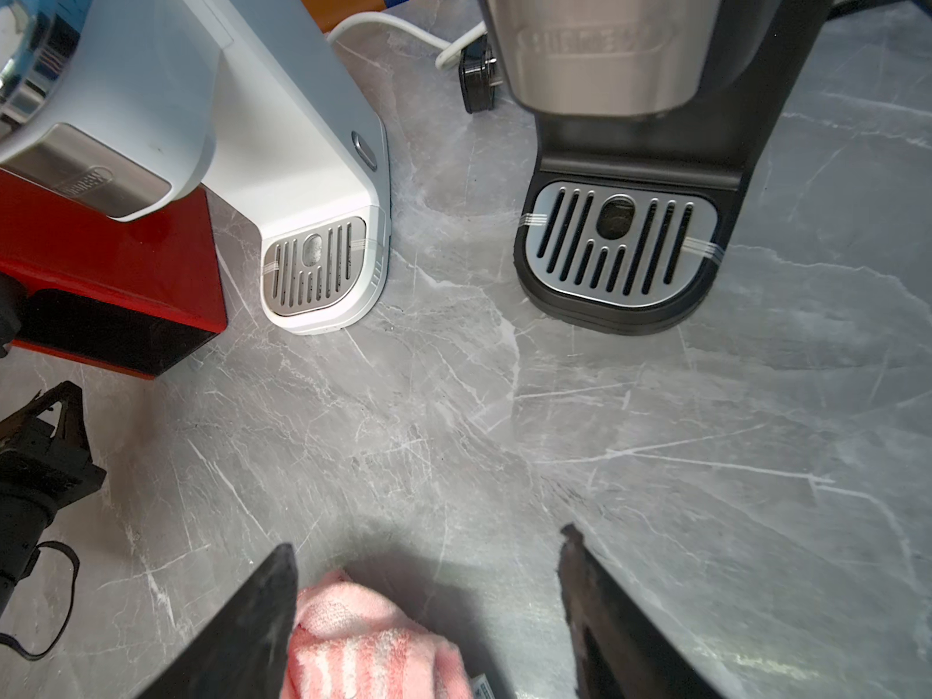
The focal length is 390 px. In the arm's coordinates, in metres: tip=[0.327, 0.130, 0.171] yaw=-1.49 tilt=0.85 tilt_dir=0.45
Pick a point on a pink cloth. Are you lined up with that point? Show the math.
Pink cloth: at (362, 653)
Where the gripper would land if it went straight down: (532, 513)
Offset right in the image: about -0.086 m
Offset up in the image: about -0.064 m
Image right, in the arm's axes = (cos(yaw), sin(yaw)) = (cos(-1.49), sin(-1.49)) = (0.081, -0.997)
Image up, in the arm's axes = (-sin(yaw), cos(yaw)) = (0.997, 0.081)
Move = offset right * image right + offset up * image up = -0.086 * (0.081, -0.997) + (-0.064) * (0.997, 0.081) = (-0.071, 0.081) m
Target = tip + move = (0.327, 0.130) + (-0.071, 0.081) = (0.256, 0.211) m
Length of the move = sqrt((-0.071)^2 + 0.081^2) = 0.108 m
Lined up (within 0.02 m)? 0.108 >= 0.02, so no
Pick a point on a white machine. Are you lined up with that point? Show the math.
White machine: at (121, 100)
Where the gripper would land if it went straight down: (532, 513)
Offset right in the image: about -0.125 m
Offset up in the image: about 0.155 m
Image right, in the arm's axes = (cos(yaw), sin(yaw)) = (cos(-1.49), sin(-1.49)) = (0.081, -0.997)
Image up, in the arm's axes = (-sin(yaw), cos(yaw)) = (0.997, 0.081)
Move = offset right * image right + offset up * image up = -0.125 * (0.081, -0.997) + 0.155 * (0.997, 0.081) = (0.144, 0.137) m
Target = tip + move = (0.327, 0.130) + (0.144, 0.137) = (0.471, 0.267) m
Length of the move = sqrt(0.144^2 + 0.137^2) = 0.199 m
Lined up (within 0.02 m)? 0.199 >= 0.02, so no
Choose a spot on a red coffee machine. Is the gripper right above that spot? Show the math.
Red coffee machine: at (8, 265)
Where the gripper would land if it went straight down: (532, 513)
Offset right in the image: about -0.286 m
Offset up in the image: about 0.134 m
Image right, in the arm's axes = (cos(yaw), sin(yaw)) = (cos(-1.49), sin(-1.49)) = (0.081, -0.997)
Image up, in the arm's axes = (-sin(yaw), cos(yaw)) = (0.997, 0.081)
Move = offset right * image right + offset up * image up = -0.286 * (0.081, -0.997) + 0.134 * (0.997, 0.081) = (0.110, 0.296) m
Target = tip + move = (0.327, 0.130) + (0.110, 0.296) = (0.437, 0.426) m
Length of the move = sqrt(0.110^2 + 0.296^2) = 0.316 m
Lined up (within 0.02 m)? 0.316 >= 0.02, so no
